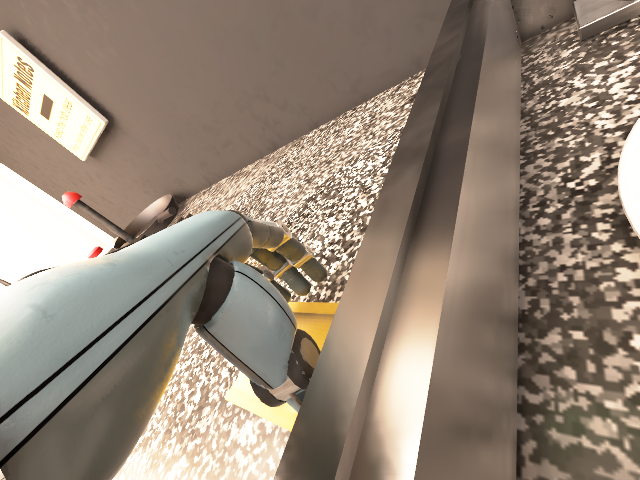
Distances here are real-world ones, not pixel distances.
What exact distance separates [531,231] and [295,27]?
511 millimetres

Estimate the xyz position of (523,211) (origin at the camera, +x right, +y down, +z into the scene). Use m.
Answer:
(0.139, -0.019, 0.204)

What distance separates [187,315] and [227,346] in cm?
2.7

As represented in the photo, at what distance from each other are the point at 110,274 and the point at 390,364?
0.079m

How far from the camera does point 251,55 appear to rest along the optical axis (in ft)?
1.901

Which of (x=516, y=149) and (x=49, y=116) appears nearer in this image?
(x=516, y=149)

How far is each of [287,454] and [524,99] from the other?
0.341 meters

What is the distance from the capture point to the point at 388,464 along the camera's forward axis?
75 mm

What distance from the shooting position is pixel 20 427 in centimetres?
4.3

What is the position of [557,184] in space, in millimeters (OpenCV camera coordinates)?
(160, -37, 201)

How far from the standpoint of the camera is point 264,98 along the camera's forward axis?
0.646 metres

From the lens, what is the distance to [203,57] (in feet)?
2.042

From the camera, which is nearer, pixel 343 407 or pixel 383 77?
pixel 343 407

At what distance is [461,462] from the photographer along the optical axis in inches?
3.52

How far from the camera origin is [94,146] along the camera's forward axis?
42.33 inches

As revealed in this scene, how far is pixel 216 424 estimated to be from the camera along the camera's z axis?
0.832ft

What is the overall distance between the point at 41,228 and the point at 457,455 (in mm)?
2902

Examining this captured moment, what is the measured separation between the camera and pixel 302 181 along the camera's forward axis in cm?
50.0

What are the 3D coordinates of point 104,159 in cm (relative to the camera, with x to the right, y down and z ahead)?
(-81.1, -30.3, 112.4)

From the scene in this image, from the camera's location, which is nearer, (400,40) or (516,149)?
(516,149)

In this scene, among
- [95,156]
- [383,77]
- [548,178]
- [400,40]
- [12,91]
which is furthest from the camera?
[95,156]

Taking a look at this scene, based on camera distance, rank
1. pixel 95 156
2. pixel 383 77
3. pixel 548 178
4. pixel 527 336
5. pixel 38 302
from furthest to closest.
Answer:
pixel 95 156 → pixel 383 77 → pixel 548 178 → pixel 527 336 → pixel 38 302

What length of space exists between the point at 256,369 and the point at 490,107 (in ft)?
0.644
